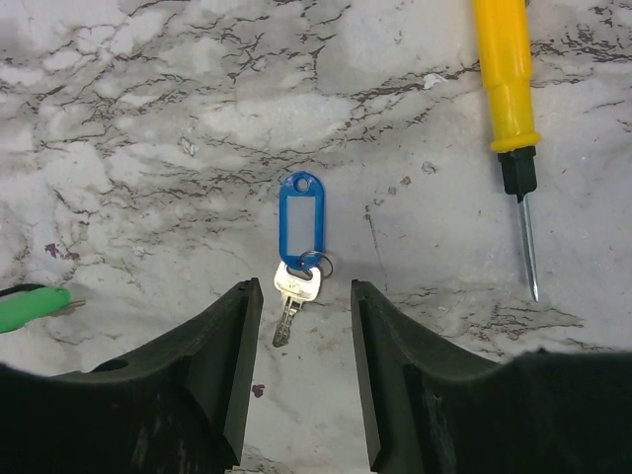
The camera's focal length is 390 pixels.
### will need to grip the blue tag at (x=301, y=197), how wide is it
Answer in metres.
0.022 m.

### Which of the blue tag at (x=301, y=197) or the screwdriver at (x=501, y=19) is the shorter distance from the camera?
The screwdriver.

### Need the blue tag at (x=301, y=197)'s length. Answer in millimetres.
49 mm.

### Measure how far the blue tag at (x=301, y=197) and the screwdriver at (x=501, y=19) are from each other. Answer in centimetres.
11.0 cm.

